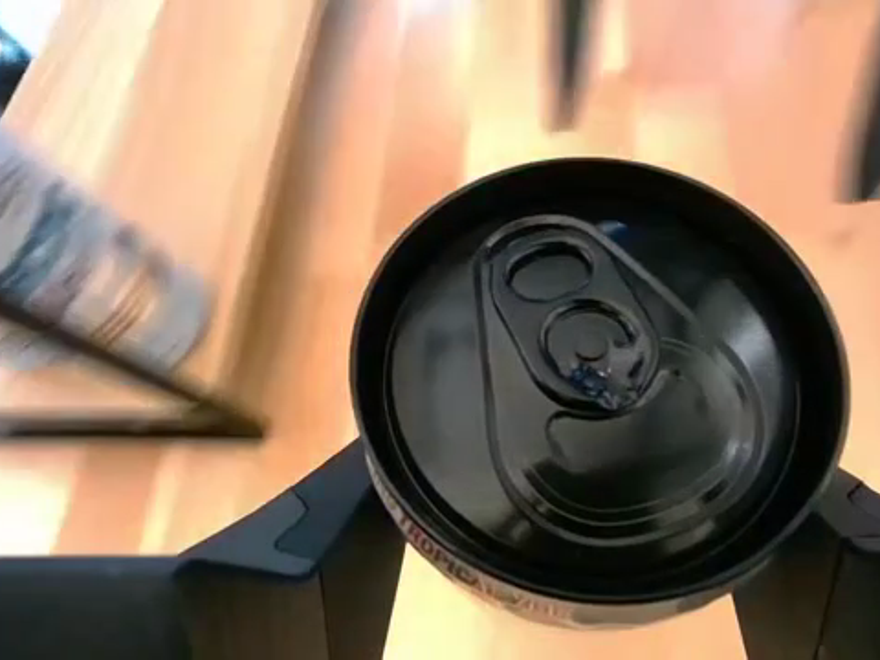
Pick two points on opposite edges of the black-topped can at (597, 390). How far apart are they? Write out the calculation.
True size ≈ 6.0 cm
Opposite edges: (366, 444), (836, 335)
Apparent size = √((836 − 366)² + (444 − 335)²) = 482 px
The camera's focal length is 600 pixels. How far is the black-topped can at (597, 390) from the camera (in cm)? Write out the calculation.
Distance = focal length × true size ÷ apparent size = 600 × 6.0 ÷ 482 = 7.5 cm
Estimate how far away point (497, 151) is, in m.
0.334
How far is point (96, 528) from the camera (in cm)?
27.9
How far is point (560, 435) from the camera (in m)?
0.072
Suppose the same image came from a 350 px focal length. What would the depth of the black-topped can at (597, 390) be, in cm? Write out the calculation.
Distance = focal length × true size ÷ apparent size = 350 × 6.0 ÷ 482 = 4.4 cm
